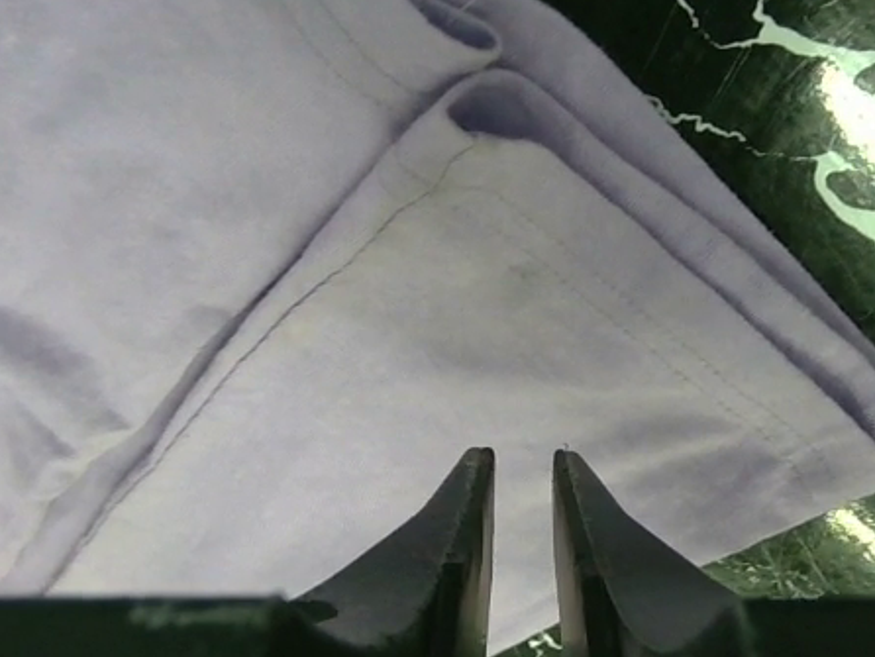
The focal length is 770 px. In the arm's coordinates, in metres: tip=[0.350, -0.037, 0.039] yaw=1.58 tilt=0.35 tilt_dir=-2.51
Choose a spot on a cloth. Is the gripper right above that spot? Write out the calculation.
Cloth: at (267, 232)
Going straight down, the gripper lands at: (551, 375)
Offset right in the image ~ -0.063 m
Offset up in the image ~ 0.032 m
Image right, in the arm's axes = (cos(yaw), sin(yaw)) = (cos(1.58), sin(1.58)) = (-0.009, 1.000)
Image up, in the arm's axes = (-sin(yaw), cos(yaw)) = (-1.000, -0.009)
Move = offset right * image right + offset up * image up = -0.063 * (-0.009, 1.000) + 0.032 * (-1.000, -0.009) = (-0.031, -0.063) m
New position = tip + move = (0.350, -0.037) + (-0.031, -0.063) = (0.319, -0.100) m
Distance to move = sqrt((-0.031)**2 + (-0.063)**2) = 0.070 m
Lined up (within 0.02 m)? 0.070 >= 0.02, so no
